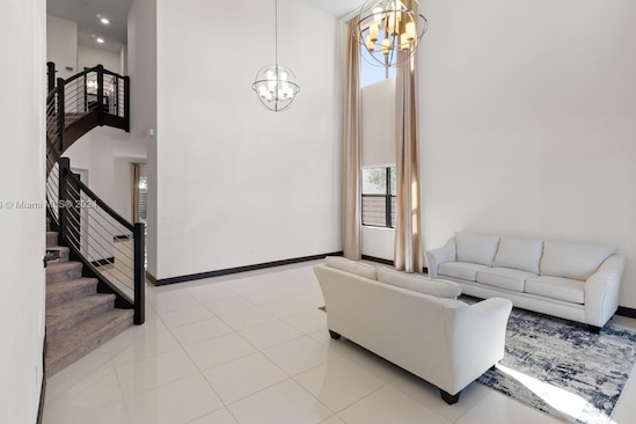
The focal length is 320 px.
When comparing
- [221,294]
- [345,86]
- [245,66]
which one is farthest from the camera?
[345,86]

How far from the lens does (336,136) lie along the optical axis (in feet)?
25.0

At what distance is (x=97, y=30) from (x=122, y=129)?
136 inches

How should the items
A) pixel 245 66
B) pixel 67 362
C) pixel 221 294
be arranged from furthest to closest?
pixel 245 66 → pixel 221 294 → pixel 67 362

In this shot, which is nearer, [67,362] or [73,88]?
[67,362]

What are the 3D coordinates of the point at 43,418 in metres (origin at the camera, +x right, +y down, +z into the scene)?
(-1.84, 1.38, 2.18)

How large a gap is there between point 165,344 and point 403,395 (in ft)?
7.69

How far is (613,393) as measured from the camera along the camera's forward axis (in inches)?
97.2

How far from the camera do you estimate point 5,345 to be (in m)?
1.10

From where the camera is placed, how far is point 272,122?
21.2 feet

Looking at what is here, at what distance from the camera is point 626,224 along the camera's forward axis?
397cm

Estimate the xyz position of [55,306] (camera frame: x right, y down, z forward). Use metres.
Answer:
(-2.77, 0.99, 3.39)

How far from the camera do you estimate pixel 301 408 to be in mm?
2309

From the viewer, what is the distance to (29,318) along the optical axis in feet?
5.75

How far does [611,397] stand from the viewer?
7.91ft

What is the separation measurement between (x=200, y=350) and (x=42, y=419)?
1.21m

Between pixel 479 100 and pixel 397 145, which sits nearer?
pixel 479 100

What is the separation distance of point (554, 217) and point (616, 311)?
135 centimetres

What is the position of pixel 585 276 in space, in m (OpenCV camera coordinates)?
(3.29, 0.79, 3.91)

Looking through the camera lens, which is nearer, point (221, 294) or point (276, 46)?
point (221, 294)

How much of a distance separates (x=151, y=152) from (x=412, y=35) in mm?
4489

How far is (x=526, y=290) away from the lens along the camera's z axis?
3982mm

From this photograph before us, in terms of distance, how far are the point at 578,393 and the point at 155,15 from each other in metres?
7.11
